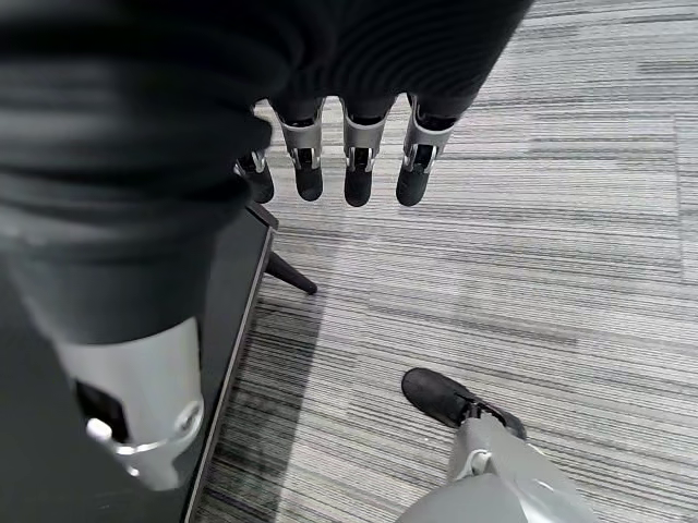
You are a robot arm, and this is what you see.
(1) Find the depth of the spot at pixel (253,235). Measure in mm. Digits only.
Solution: 454
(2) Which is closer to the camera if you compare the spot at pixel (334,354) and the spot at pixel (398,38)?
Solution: spot at pixel (398,38)
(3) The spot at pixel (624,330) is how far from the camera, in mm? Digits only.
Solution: 511
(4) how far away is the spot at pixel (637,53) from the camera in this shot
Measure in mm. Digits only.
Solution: 612
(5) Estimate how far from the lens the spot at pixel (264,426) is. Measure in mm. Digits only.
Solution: 645
